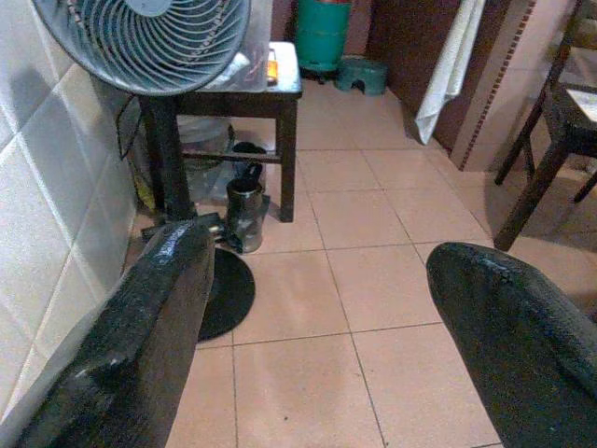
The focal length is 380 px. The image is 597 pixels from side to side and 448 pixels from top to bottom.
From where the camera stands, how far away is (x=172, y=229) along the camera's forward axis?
3.65 inches

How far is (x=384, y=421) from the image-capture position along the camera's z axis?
2.520ft

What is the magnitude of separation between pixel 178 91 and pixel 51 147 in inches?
10.64

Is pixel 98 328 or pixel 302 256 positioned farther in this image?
pixel 302 256

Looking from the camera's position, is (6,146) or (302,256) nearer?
(6,146)

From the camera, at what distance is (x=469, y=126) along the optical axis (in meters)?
1.421

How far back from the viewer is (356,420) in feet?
2.510

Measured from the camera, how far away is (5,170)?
19.36 inches

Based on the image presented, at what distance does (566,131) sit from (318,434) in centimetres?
91.0

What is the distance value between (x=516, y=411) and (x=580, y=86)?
1.413 meters

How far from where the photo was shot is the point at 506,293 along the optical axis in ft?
0.235

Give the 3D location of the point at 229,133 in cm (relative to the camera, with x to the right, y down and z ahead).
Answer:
(-22.3, -27.2, 116.0)

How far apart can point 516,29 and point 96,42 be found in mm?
1235

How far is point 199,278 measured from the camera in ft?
0.280

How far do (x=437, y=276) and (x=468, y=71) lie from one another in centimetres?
154.9

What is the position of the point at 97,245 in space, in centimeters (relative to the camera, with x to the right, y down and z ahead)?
(-43.0, 4.8, 79.4)

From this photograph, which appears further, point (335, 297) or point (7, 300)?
point (335, 297)

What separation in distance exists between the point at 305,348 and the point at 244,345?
0.137m

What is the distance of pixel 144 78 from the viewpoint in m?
0.494

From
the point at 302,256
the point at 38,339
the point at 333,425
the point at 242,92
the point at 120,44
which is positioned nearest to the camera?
the point at 120,44

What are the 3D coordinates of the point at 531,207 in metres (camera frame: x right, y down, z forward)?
(0.636, -0.043, 1.051)

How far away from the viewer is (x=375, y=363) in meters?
0.851

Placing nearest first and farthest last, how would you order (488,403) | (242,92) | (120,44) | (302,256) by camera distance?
(488,403), (120,44), (242,92), (302,256)
